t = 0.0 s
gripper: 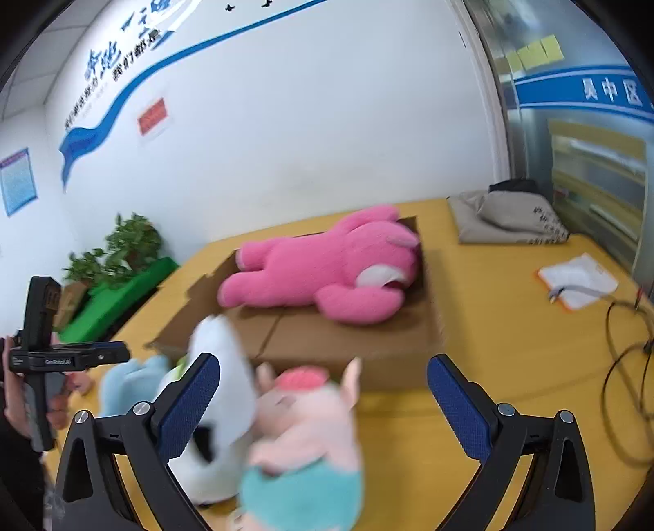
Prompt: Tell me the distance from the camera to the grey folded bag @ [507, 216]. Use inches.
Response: About 18.1 inches

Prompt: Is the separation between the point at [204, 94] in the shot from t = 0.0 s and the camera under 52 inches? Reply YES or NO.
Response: YES

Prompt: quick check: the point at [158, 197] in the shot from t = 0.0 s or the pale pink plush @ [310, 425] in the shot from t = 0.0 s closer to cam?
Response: The pale pink plush @ [310, 425] in the shot from t = 0.0 s

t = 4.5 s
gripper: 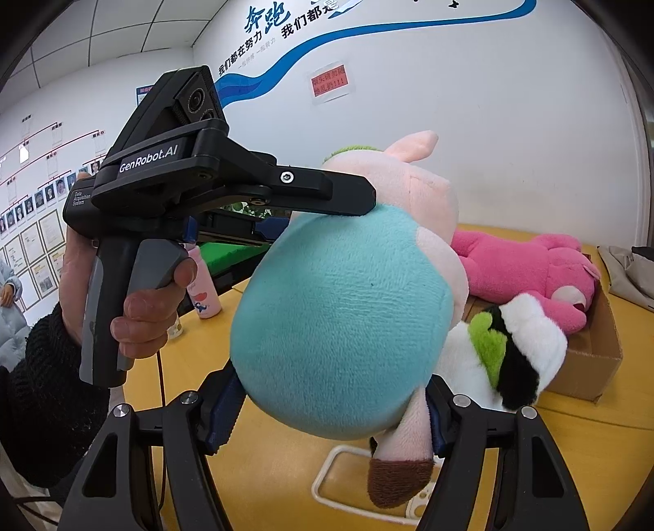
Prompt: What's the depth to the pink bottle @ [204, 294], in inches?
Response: About 21.2 inches

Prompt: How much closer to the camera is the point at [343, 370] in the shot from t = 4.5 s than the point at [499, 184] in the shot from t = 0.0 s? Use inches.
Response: 20.5 inches

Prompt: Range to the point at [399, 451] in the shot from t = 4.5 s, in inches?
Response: About 2.6 inches

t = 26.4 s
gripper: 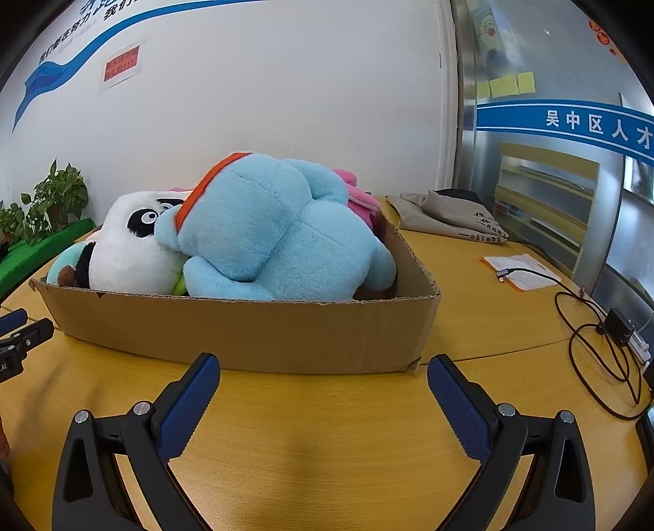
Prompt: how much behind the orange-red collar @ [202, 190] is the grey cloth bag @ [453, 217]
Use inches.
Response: About 14.7 inches

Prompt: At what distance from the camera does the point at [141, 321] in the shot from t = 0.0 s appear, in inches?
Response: About 23.8 inches

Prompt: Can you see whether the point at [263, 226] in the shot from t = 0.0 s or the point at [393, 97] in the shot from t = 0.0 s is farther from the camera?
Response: The point at [263, 226] in the shot from t = 0.0 s

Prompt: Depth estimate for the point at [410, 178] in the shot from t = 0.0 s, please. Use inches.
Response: About 31.3 inches

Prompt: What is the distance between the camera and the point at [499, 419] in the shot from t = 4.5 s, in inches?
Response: About 2.5 inches

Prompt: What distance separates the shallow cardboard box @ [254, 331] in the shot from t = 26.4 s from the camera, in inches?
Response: About 6.3 inches

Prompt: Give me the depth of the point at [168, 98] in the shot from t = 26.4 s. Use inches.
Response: About 24.7 inches

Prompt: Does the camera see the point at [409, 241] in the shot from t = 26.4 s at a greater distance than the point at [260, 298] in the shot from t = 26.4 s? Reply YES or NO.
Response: YES

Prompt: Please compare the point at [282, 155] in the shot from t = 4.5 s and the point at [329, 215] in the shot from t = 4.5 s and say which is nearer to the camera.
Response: The point at [329, 215] in the shot from t = 4.5 s

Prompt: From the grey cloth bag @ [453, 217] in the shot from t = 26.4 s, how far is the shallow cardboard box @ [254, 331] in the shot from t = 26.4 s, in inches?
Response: About 21.5 inches

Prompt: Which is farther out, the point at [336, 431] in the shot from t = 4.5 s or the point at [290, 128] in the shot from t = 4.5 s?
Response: The point at [290, 128] in the shot from t = 4.5 s

